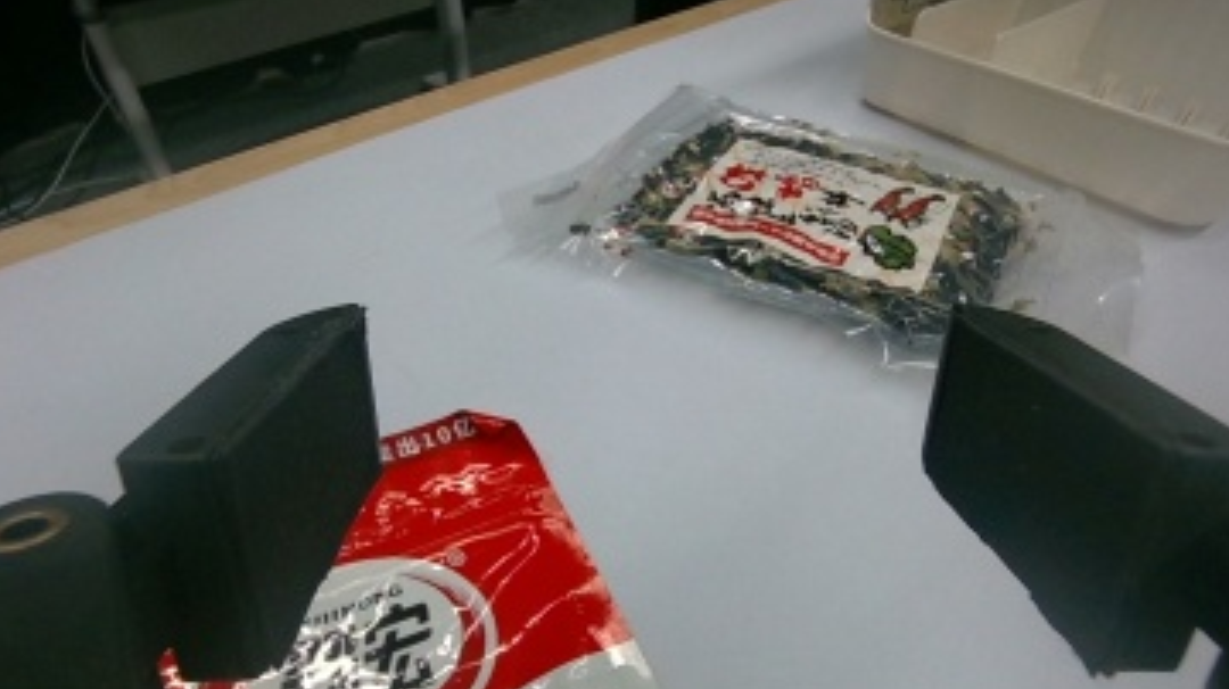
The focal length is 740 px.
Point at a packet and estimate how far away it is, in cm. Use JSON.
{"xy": [862, 237], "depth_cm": 34.1}
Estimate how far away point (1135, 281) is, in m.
0.315
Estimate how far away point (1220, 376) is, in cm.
30.4
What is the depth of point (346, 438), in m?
0.093
